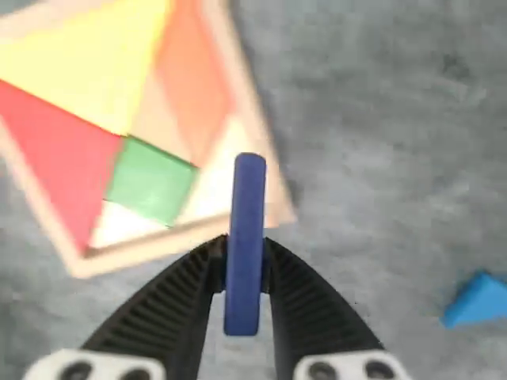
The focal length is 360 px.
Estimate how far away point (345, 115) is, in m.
0.162
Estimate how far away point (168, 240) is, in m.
0.181
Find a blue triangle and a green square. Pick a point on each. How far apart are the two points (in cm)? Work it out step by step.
Blue triangle: pixel (481, 302), depth: about 18.3 cm
Green square: pixel (152, 181), depth: about 17.6 cm
Difference across the image: about 17.6 cm
Depth difference = 18.3 - 17.6 = 0.7 cm
Straight-line distance = sqrt(difference across the image^2 + depth difference^2) = sqrt(17.6^2 + 0.7^2) = 17.6 cm
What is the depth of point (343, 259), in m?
0.188
